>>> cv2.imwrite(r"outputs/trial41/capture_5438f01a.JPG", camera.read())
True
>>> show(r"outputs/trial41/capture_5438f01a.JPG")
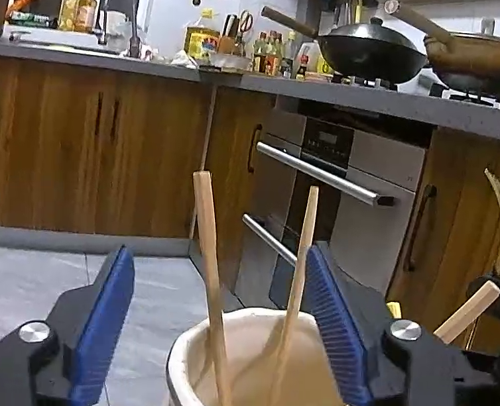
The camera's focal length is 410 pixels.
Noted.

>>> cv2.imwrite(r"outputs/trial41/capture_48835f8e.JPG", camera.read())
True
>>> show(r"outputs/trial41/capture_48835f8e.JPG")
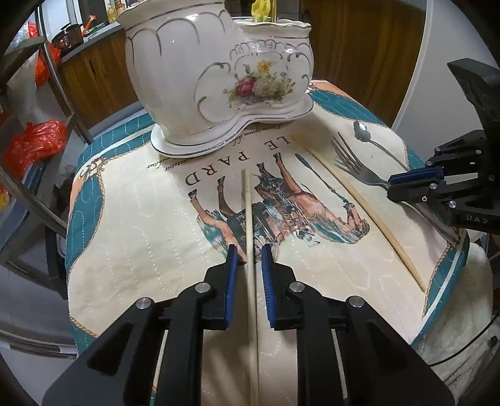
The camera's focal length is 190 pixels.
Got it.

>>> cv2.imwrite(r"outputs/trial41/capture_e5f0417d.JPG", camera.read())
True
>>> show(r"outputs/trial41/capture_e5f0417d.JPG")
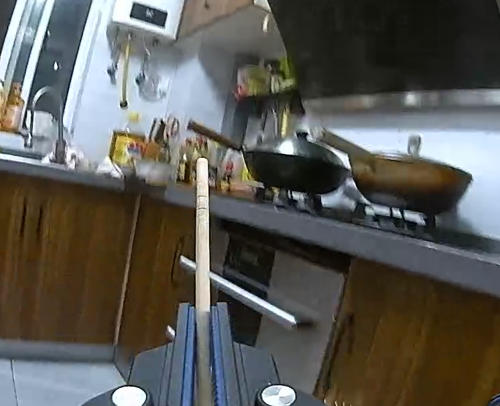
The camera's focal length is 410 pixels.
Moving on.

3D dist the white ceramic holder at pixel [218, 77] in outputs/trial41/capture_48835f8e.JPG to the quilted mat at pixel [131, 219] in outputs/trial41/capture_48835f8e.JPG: 0.4 feet
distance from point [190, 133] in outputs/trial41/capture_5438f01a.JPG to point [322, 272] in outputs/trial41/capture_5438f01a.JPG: 4.9 feet
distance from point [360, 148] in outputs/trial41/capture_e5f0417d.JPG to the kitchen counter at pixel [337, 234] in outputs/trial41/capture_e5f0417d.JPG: 0.8 feet
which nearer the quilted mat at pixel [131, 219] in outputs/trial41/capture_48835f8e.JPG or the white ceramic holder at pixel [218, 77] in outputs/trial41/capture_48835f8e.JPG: the white ceramic holder
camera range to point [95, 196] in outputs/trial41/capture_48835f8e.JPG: 0.5 feet
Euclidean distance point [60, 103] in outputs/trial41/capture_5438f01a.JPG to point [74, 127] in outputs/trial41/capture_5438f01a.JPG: 0.3 feet
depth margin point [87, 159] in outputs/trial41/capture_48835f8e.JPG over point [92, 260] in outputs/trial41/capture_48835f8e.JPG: 0.2 feet
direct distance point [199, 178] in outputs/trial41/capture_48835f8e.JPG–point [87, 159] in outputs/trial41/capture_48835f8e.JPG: 0.6 feet
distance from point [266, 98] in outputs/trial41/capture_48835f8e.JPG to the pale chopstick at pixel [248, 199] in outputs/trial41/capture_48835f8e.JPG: 0.3 feet
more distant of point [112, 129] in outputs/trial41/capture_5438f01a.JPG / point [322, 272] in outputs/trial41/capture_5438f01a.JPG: point [112, 129] in outputs/trial41/capture_5438f01a.JPG
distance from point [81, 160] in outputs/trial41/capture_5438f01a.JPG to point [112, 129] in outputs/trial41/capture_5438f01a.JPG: 0.5 feet
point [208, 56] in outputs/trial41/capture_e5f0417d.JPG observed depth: 6.5 feet
